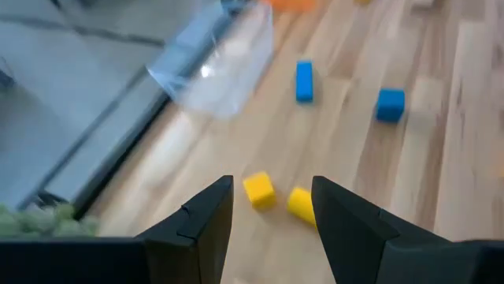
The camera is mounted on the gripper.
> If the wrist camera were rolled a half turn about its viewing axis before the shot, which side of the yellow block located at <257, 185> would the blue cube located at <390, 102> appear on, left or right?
Left.
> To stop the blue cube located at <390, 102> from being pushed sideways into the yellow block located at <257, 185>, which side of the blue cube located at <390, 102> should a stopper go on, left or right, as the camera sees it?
Left.
